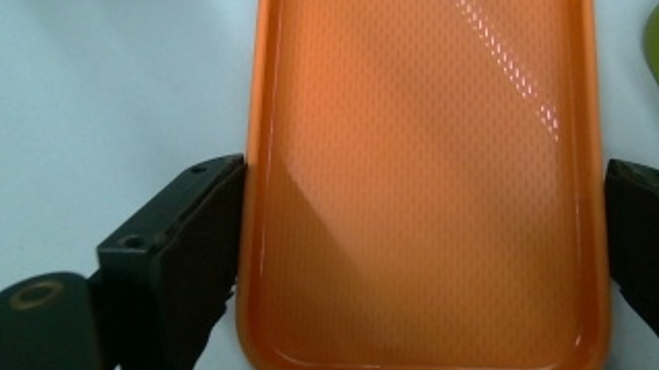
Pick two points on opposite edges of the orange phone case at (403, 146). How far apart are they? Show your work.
True size: about 6.8 cm
Edge pixels: (248, 146), (600, 146)
Size in pixels = 600 - 248 = 352 px
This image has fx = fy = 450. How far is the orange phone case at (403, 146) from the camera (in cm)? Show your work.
Distance from the camera = focal length * true size / size in pixels = 450 * 6.8 / 352 = 8.7 cm
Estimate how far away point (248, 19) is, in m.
0.113
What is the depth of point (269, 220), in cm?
8.8
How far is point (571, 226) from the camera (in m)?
0.086
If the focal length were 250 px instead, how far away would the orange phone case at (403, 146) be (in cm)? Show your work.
Distance from the camera = focal length * true size / size in pixels = 250 * 6.8 / 352 = 4.8 cm
